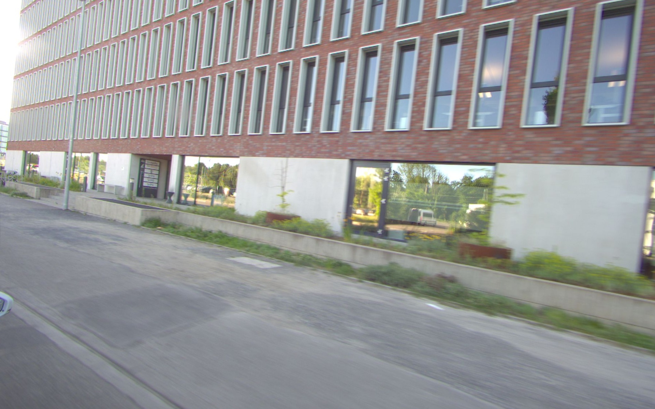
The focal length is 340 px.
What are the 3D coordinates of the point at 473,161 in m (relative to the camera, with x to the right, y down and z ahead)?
(4.23, -1.49, 9.84)

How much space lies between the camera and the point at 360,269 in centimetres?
840

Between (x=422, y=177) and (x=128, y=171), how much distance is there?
58.9 feet

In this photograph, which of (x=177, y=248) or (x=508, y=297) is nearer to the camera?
(x=508, y=297)

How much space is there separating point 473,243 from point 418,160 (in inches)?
146

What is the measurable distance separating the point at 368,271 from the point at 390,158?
505 cm

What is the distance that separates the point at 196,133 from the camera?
1744 centimetres

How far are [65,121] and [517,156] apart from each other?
32.9 metres

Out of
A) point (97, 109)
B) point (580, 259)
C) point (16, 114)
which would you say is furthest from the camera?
point (16, 114)

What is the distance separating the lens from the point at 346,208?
12373mm

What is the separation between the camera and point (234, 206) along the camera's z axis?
50.7 ft

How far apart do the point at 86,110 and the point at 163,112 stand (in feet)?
35.6

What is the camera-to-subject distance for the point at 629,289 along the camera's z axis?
238 inches

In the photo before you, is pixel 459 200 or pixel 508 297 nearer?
pixel 508 297

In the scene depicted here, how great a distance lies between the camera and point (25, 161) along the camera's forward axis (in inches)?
1321

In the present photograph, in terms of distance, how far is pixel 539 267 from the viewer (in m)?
6.81

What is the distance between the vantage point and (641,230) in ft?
25.5

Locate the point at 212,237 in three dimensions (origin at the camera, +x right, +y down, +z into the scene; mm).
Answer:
(-3595, 712, 10393)

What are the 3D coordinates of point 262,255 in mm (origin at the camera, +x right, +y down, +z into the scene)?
(-1765, 1075, 8912)

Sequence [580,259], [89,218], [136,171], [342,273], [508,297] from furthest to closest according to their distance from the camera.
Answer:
[136,171], [89,218], [580,259], [342,273], [508,297]

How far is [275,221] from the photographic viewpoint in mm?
11072

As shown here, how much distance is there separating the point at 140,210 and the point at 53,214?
408 centimetres
